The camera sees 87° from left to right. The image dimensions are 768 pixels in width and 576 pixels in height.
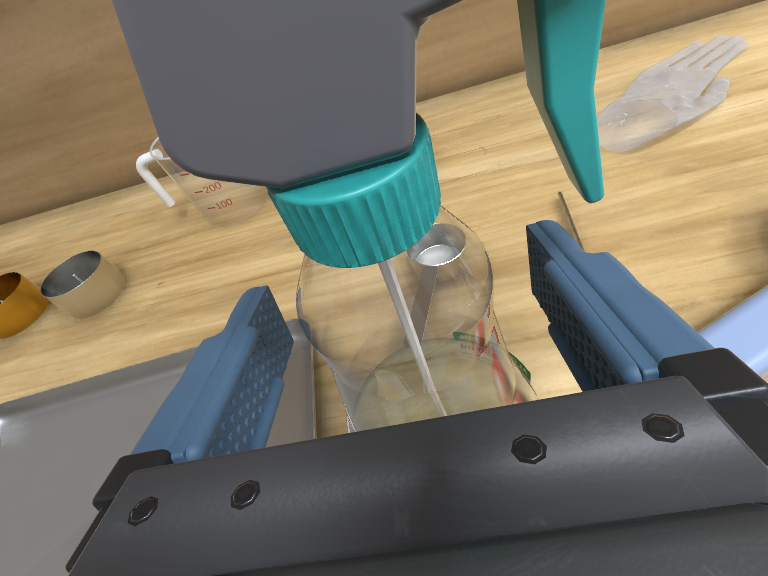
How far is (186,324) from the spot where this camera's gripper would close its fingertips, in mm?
268

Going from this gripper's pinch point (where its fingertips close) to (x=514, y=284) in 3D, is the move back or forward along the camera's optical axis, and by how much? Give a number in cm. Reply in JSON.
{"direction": "forward", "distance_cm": 14.0}

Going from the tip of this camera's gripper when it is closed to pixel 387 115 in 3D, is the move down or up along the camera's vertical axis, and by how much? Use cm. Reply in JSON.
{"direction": "up", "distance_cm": 2.8}

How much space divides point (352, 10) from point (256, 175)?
31 millimetres

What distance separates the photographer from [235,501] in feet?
0.203

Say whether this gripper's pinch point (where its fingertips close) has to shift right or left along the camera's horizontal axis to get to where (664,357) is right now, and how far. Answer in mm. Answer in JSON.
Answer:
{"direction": "right", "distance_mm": 46}

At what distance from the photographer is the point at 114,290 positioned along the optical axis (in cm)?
39.7

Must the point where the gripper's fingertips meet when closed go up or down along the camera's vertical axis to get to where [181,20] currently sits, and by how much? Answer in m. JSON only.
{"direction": "up", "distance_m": 0.036}

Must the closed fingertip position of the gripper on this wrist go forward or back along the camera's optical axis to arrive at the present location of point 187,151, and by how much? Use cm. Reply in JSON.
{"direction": "back", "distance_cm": 8.5}

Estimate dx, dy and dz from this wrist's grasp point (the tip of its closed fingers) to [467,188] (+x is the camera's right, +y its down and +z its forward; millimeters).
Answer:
(71, -92, 223)

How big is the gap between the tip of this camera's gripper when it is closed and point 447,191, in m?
0.251

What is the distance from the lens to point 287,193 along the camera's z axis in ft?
0.251

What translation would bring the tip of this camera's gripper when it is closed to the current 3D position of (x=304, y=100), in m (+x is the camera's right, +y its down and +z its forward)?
(-0.019, -0.029, -0.089)

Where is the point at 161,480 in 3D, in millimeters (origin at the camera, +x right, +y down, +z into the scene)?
(-38, 33, 70)

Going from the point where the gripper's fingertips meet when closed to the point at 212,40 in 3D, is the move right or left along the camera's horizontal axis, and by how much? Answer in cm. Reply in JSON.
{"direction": "left", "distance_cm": 3.0}

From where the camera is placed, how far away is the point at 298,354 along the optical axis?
300 mm

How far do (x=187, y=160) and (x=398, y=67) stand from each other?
3.8 cm

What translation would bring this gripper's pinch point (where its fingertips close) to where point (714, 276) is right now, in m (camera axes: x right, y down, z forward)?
(0.204, -0.007, 0.105)

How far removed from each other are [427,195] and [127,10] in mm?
54

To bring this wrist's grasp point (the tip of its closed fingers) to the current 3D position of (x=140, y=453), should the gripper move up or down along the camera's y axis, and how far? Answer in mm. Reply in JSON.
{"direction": "down", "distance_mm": 36}
